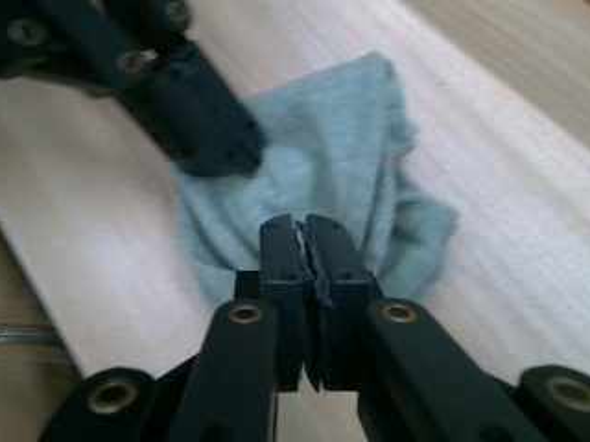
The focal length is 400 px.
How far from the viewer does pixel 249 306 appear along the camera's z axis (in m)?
0.06

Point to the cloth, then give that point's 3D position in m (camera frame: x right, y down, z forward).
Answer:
[336, 157], at (0.010, -0.015, 0.098)

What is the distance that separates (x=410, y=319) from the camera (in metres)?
0.06

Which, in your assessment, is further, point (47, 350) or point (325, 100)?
point (47, 350)

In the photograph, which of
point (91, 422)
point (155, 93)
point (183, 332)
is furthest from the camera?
point (183, 332)

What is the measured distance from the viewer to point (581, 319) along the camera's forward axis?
124 millimetres

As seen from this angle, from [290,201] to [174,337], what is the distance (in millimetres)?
64

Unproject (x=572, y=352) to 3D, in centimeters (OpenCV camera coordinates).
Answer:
(8.0, 3.8, 12.2)

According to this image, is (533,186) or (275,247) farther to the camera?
(533,186)

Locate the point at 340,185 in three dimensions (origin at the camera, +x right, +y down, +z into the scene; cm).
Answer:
(1.1, -0.9, 9.7)

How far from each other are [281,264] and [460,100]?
10.8cm

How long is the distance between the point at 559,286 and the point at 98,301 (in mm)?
149

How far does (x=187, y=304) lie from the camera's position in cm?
13.3

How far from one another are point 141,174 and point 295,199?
74 mm

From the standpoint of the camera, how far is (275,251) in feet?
0.25

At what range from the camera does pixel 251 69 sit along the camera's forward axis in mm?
156

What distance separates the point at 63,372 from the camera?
0.479 feet

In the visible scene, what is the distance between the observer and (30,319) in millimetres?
143
